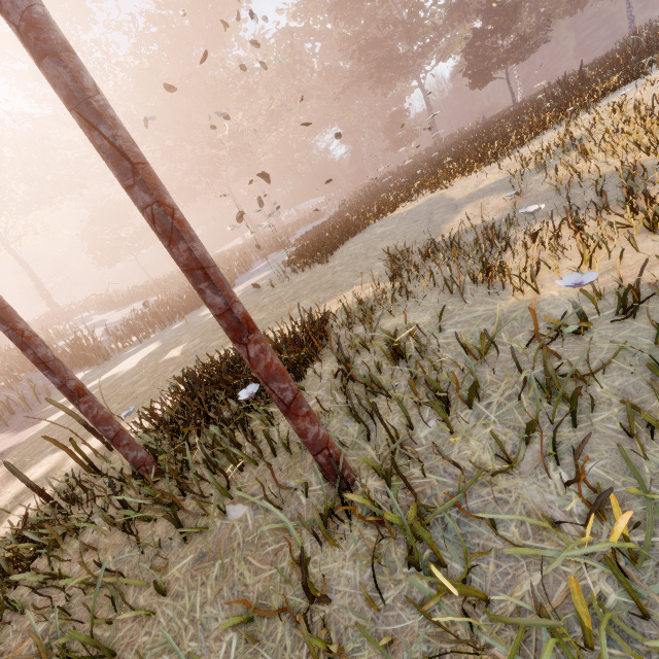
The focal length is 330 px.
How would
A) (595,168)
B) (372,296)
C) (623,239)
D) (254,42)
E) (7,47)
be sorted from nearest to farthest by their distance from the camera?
(623,239)
(372,296)
(595,168)
(254,42)
(7,47)

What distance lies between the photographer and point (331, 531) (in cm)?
168

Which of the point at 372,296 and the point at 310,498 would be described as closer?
the point at 310,498

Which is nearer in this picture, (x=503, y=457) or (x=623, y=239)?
(x=503, y=457)

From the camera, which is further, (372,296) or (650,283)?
(372,296)

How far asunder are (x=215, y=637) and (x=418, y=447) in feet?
4.81

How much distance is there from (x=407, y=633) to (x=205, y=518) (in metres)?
1.59

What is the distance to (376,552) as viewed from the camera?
166 centimetres

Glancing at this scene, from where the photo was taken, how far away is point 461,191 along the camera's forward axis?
9766 mm

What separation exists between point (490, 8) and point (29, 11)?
4185 centimetres

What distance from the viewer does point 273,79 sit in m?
47.2

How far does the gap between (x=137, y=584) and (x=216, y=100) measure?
168ft

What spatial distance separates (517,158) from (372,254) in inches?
187

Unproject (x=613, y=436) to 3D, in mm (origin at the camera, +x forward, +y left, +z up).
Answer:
(1612, -1388, -521)

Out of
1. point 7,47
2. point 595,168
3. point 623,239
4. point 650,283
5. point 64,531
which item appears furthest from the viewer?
point 7,47

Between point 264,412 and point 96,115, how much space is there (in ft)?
7.66

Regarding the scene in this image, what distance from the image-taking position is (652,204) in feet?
12.9

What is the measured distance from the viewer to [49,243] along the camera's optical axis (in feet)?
190

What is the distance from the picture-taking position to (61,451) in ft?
21.6

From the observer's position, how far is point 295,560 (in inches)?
67.1

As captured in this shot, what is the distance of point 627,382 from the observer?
72.1 inches

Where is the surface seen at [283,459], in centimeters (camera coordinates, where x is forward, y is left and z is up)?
(253, 35, -100)

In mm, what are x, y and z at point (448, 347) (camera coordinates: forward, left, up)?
(2979, -1075, -163)
